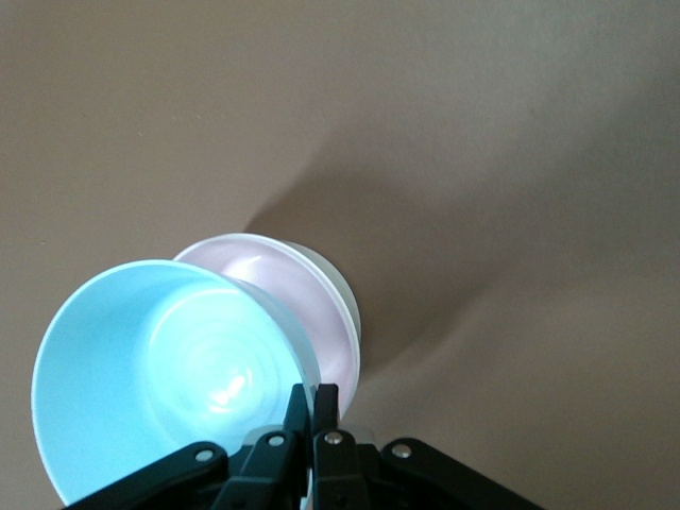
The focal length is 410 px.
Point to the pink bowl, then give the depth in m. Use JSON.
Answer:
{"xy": [308, 303], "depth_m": 0.228}

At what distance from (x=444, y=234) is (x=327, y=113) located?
88 millimetres

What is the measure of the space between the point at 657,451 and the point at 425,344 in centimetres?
12.0

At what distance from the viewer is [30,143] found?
0.287 meters

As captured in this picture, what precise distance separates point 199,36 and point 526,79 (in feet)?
0.580

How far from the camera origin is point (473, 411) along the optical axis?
0.223 m

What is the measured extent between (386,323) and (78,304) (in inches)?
5.80

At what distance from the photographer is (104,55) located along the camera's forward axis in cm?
25.4

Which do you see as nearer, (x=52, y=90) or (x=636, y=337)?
(x=636, y=337)

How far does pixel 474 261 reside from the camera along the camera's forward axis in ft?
0.680

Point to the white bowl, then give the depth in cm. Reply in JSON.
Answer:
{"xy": [338, 285], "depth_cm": 22.7}

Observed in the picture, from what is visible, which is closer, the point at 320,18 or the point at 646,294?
the point at 646,294

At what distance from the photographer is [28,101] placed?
0.280 metres

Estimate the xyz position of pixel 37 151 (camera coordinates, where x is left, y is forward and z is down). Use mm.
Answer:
(214, 286, -74)

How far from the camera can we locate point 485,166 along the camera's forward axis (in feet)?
0.646

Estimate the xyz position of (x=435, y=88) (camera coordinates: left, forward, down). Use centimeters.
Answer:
(-4.5, 19.7, -8.1)

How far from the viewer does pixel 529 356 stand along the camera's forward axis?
0.680 ft

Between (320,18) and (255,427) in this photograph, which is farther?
(320,18)

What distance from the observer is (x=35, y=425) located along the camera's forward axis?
15.1 cm
